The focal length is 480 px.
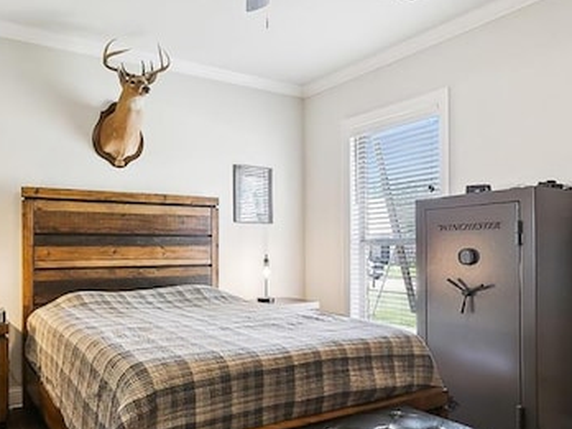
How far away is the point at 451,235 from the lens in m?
3.28

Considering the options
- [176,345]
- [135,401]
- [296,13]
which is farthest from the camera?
[296,13]

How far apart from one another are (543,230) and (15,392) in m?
3.60

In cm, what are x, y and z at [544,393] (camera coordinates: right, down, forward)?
(140, 100, 287)

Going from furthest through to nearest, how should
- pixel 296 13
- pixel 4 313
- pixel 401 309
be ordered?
1. pixel 401 309
2. pixel 296 13
3. pixel 4 313

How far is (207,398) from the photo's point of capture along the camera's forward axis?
172 centimetres

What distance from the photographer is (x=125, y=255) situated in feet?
11.9

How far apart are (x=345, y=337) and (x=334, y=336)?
0.19 ft

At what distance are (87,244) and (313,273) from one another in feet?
7.79

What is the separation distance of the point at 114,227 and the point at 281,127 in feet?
7.10

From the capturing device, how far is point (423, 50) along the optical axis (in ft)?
13.5

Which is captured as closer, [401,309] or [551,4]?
[551,4]

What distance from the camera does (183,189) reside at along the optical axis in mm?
4207

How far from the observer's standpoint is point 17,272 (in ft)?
10.7

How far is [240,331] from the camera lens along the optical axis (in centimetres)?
243

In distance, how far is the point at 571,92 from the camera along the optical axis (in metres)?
3.30

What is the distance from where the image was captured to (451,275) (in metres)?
3.27

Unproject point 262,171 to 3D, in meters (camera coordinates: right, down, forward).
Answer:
(-0.26, -0.42, 4.82)

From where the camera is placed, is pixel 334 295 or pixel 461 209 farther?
pixel 334 295

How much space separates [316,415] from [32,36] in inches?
132

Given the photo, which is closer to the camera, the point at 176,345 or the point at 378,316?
the point at 176,345

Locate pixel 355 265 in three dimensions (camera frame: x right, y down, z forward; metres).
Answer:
(0.62, 0.49, 4.63)

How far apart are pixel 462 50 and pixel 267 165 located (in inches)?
75.8
